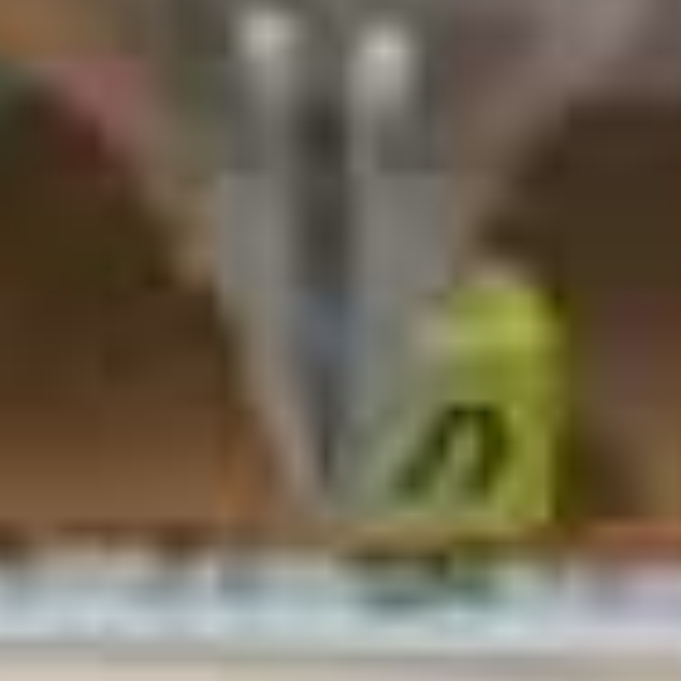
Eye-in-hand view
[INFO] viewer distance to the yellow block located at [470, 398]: 22.4 centimeters
